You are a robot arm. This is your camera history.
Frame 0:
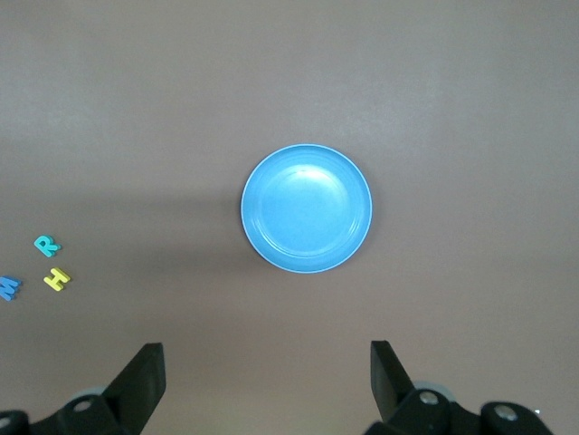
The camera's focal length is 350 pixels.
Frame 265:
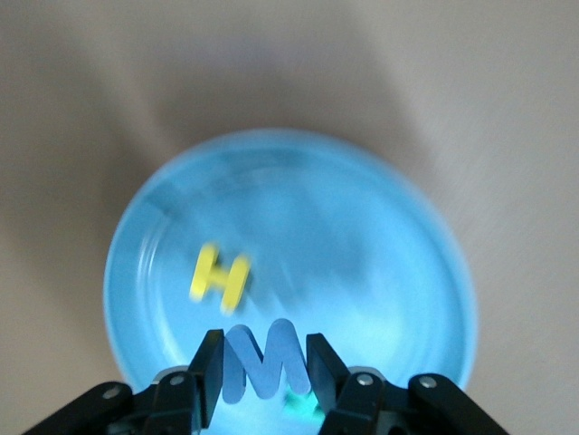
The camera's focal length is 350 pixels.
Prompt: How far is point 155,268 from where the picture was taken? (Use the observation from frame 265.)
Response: Around 0.208 metres

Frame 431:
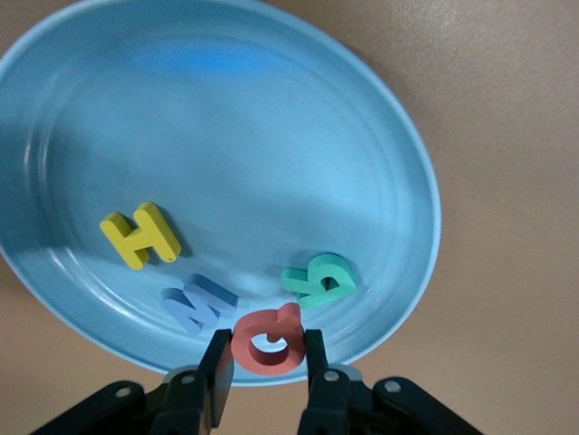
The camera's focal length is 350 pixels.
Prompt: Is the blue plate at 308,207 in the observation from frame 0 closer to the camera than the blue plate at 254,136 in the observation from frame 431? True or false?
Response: False

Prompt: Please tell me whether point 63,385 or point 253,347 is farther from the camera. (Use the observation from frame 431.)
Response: Point 63,385

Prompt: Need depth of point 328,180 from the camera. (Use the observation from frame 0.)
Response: Around 0.538 metres

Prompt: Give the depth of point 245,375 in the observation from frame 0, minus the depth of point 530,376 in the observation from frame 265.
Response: 0.419 metres

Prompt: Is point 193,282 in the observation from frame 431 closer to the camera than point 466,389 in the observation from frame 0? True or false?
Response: True

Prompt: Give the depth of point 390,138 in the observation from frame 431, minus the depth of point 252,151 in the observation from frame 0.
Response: -0.404 metres

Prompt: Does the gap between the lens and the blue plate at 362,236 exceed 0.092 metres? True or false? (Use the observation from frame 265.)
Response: True

